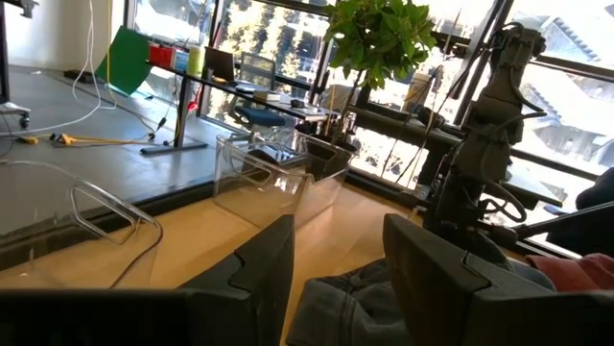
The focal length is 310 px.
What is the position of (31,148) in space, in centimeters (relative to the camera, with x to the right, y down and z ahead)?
(-203.3, -20.3, 224.2)

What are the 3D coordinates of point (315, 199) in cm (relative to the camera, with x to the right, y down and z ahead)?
(0.9, 3.8, 50.9)

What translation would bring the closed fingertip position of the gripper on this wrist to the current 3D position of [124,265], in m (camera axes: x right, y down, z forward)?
(-0.208, 0.076, 0.218)

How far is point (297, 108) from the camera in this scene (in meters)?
2.222

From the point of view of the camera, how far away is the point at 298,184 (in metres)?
0.439

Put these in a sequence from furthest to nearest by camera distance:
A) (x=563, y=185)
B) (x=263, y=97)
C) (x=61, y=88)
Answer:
(x=61, y=88) > (x=563, y=185) > (x=263, y=97)

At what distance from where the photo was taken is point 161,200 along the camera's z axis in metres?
0.437

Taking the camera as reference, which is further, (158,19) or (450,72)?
(158,19)

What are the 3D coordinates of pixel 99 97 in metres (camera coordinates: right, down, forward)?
(-2.619, -0.979, 3.827)

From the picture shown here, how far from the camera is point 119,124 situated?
10.377ft

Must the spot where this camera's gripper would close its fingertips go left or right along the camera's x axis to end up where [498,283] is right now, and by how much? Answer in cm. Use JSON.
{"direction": "right", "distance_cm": 2.7}

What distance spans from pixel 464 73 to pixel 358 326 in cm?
119.5

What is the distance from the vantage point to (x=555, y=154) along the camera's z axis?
9.667 ft

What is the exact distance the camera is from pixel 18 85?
3408mm

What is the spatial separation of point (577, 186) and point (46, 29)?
19.939 ft

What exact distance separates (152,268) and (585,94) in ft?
12.144

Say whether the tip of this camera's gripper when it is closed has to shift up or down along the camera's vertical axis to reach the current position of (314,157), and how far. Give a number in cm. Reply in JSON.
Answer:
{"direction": "up", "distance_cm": 6.0}

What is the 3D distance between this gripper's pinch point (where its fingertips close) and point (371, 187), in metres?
0.684

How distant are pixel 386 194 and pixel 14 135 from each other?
2.909m

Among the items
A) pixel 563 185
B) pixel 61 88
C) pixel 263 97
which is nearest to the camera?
pixel 263 97

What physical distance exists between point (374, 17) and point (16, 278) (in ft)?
1.995

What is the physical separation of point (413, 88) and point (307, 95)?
2.283 m

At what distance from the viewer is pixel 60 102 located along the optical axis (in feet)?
10.856

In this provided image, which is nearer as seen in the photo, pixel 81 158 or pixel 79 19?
pixel 81 158

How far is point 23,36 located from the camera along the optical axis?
3.584 meters

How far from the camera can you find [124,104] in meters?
3.747

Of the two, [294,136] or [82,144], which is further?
[82,144]
